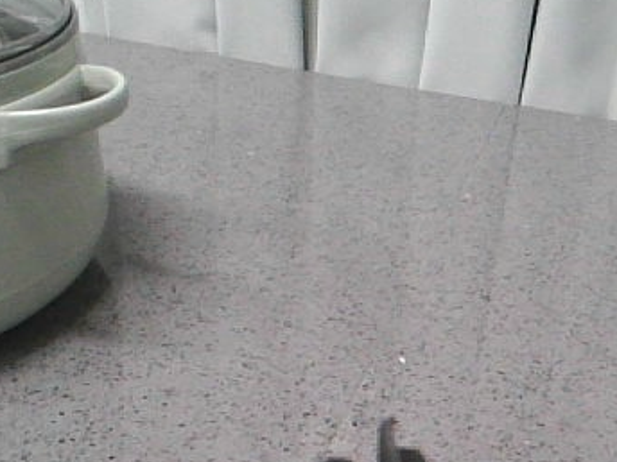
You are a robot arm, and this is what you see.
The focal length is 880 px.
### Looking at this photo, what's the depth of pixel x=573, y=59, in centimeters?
73.9 centimeters

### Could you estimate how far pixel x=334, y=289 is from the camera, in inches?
19.1 inches

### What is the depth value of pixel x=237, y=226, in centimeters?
54.8 centimeters

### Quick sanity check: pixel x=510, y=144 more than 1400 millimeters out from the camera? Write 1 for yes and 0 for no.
0

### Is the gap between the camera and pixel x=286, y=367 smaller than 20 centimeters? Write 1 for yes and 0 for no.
0

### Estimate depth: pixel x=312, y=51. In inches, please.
32.6 inches

